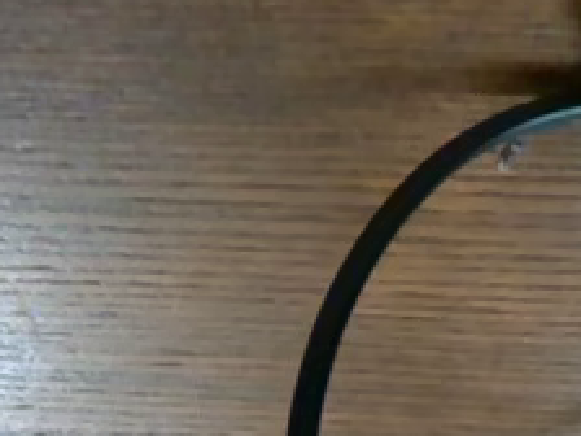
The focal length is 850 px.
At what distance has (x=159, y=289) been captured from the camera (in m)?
0.129

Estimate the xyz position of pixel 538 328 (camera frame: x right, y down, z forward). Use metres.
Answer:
(0.037, 0.016, 0.120)

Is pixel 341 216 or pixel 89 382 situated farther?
pixel 89 382

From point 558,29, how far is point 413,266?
3.8 cm

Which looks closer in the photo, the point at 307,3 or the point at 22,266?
the point at 307,3

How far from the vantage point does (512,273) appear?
0.117 metres

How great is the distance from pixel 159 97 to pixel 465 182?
41mm

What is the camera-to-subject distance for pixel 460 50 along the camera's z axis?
0.344 feet

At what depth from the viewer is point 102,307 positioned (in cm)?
13.2

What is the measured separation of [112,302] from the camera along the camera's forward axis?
0.432ft

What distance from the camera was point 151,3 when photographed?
11.0cm

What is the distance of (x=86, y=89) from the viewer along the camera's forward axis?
11.7cm

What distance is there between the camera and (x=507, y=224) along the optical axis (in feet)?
0.373

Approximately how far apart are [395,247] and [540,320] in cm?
2.4

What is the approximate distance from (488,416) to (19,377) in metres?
0.075

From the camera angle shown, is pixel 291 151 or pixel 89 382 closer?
pixel 291 151

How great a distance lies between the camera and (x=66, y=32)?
11.4 cm

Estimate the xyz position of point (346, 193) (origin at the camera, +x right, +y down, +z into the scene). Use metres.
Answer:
(0.008, -0.003, 0.116)

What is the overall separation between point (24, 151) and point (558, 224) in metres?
0.073

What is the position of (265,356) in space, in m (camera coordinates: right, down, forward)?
(-0.003, 0.021, 0.131)
